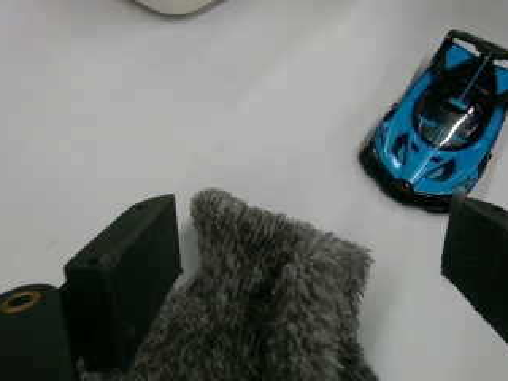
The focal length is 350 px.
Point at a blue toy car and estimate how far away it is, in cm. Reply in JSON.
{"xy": [424, 156], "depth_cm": 20.4}
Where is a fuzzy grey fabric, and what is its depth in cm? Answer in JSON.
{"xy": [256, 323], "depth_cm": 10.9}
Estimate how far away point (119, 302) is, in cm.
6.6
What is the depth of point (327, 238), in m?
0.109
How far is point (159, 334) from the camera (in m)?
0.094
